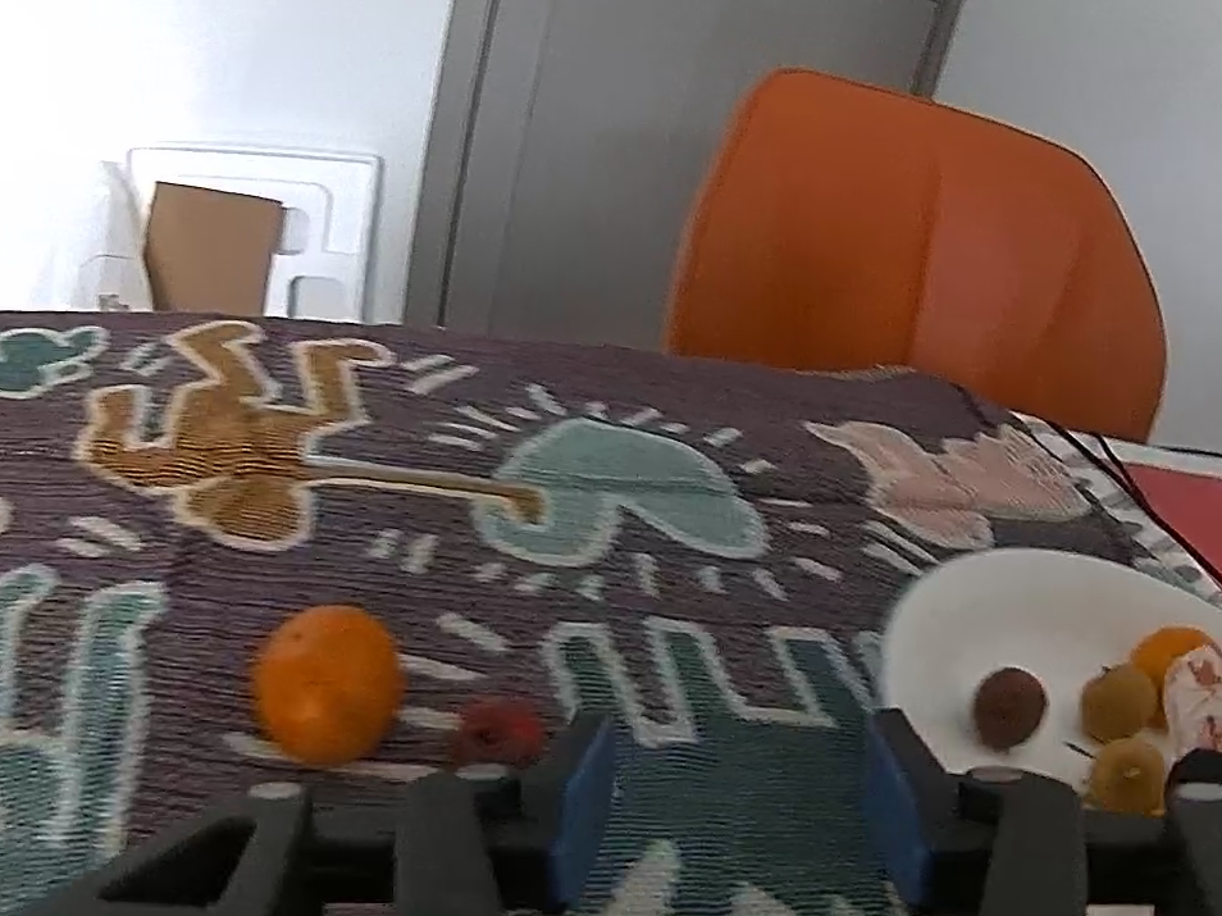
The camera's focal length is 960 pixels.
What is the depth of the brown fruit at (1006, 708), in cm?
31.2
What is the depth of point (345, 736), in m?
0.22
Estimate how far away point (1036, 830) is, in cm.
8.8
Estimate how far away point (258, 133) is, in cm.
136.3
